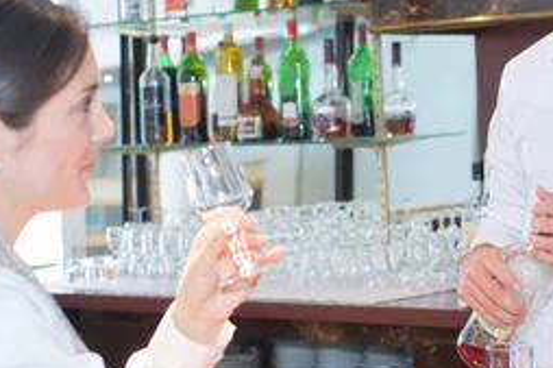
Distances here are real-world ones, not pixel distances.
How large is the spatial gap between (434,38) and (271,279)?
1165 mm

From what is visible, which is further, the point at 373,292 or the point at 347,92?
the point at 347,92

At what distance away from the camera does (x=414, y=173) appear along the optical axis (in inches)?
194

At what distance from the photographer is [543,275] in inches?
82.1

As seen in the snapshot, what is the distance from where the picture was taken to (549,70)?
256 cm

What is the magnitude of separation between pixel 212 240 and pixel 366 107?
3.18m

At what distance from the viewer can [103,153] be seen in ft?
18.1

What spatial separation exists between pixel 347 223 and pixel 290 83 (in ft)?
3.11

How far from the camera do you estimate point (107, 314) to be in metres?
4.48

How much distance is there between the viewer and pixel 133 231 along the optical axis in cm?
467

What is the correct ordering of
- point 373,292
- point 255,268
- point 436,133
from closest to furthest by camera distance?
point 255,268 → point 373,292 → point 436,133

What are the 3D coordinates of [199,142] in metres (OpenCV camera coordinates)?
(-0.29, -0.16, 5.20)

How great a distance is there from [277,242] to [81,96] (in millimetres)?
2723

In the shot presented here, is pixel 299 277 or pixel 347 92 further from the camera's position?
pixel 347 92

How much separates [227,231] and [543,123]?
949 millimetres

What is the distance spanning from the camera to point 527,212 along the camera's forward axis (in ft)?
8.41

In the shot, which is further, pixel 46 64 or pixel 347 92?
pixel 347 92

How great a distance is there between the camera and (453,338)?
11.7ft

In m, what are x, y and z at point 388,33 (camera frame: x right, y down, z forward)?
(0.38, -0.51, 4.65)

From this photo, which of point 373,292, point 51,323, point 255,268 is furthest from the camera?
point 373,292

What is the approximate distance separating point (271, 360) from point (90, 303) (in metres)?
0.61

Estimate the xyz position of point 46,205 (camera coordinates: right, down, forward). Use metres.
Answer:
(-0.27, 0.03, 1.66)

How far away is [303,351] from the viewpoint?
13.3 ft
